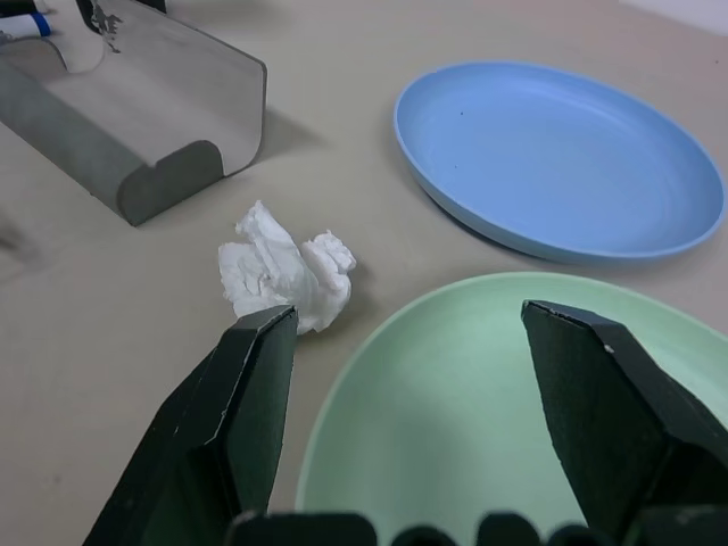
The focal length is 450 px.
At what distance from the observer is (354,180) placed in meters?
0.253

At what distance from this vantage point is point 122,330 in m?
0.175

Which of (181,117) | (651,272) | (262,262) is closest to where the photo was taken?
(262,262)

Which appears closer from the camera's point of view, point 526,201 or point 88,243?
point 88,243

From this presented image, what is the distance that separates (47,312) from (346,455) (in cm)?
13.2

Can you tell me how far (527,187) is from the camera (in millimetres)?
260

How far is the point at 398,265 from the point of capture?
214mm

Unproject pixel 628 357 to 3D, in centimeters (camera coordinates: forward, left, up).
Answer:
(7.0, -4.3, -1.3)

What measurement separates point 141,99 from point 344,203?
0.152 metres

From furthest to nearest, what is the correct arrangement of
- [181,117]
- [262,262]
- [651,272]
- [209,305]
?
[181,117] → [651,272] → [209,305] → [262,262]

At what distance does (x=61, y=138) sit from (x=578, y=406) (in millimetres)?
238

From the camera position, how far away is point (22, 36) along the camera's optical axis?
295 mm

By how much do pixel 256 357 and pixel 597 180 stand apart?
10.50 inches

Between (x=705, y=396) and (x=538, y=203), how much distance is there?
0.122m

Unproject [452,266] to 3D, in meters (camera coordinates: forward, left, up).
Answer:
(0.217, -0.045, 0.003)

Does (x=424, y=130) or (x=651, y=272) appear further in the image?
(x=424, y=130)

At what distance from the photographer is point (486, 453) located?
0.157 metres

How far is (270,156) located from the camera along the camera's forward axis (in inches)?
10.17

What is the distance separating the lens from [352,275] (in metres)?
0.206

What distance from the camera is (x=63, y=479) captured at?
0.456 feet

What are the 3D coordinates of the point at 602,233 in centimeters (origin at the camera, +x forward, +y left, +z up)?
(23.9, -13.1, 2.1)

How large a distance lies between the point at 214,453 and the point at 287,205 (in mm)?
184

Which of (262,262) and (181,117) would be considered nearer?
(262,262)
